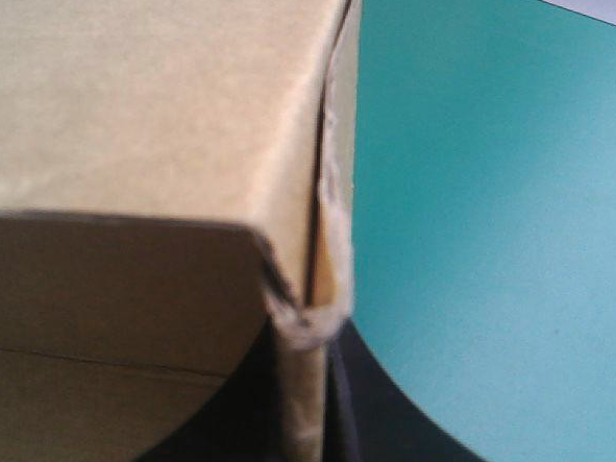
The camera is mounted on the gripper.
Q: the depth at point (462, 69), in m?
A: 0.368 metres or so.
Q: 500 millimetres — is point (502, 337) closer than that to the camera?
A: Yep
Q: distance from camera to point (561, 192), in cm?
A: It's 30.3 centimetres away.
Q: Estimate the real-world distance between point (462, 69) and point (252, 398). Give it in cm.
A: It comes to 34.1 centimetres.
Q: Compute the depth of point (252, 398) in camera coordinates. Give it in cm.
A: Point (252, 398) sits about 8.2 centimetres away.
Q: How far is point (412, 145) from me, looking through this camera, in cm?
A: Around 33.2 centimetres.
